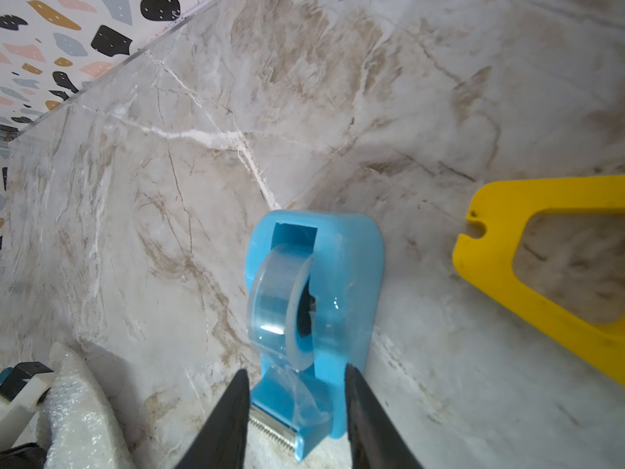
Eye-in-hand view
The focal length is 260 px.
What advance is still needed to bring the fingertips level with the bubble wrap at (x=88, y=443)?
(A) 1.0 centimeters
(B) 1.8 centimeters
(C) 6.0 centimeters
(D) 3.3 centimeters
C
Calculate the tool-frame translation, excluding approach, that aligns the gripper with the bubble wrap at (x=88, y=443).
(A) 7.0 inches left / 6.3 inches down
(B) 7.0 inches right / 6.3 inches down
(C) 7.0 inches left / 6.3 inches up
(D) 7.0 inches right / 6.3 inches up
A
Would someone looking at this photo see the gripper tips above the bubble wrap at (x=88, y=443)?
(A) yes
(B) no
A
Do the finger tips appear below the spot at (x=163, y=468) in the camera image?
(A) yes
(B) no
B
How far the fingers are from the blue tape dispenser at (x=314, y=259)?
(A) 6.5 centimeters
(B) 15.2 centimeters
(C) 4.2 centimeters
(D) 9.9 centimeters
C
